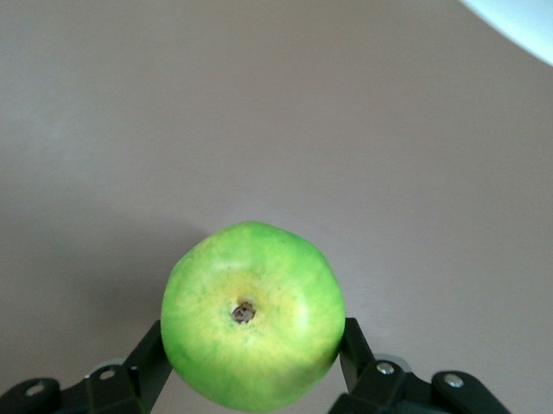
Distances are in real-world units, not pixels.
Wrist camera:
Q: distance between the point at x=429, y=174 and the point at x=257, y=66?
Answer:
18.7 cm
What depth does the camera see the point at x=269, y=98 at?
Answer:
30.1 cm
Depth to the point at x=378, y=119, please.
Answer:
31.3 cm
